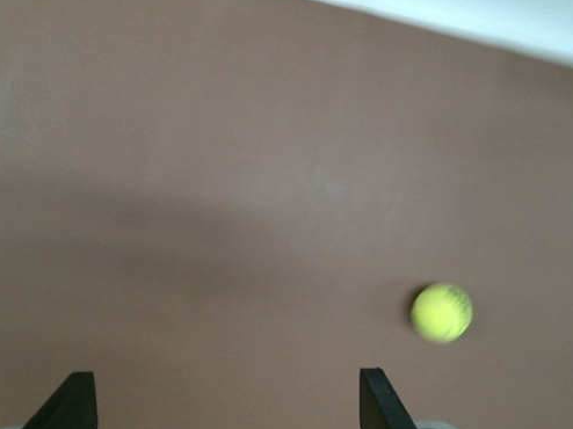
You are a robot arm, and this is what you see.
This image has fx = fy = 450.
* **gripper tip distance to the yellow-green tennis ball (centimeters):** 44.5
